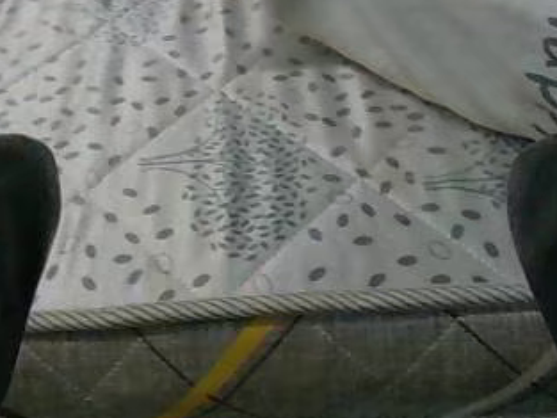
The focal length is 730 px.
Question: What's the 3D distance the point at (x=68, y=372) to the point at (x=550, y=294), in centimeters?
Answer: 28.5 centimeters

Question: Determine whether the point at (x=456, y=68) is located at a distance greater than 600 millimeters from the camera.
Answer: no

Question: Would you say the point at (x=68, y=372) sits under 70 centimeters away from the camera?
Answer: yes

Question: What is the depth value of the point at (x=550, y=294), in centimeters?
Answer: 9.3 centimeters

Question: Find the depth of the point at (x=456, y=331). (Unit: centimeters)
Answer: 33.4 centimeters

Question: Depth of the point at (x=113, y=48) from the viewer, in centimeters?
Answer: 43.7 centimeters

